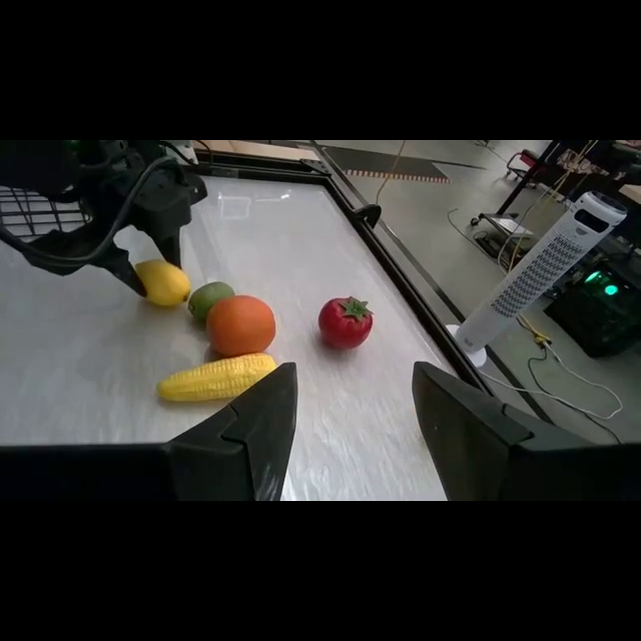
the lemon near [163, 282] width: 1.9 in.
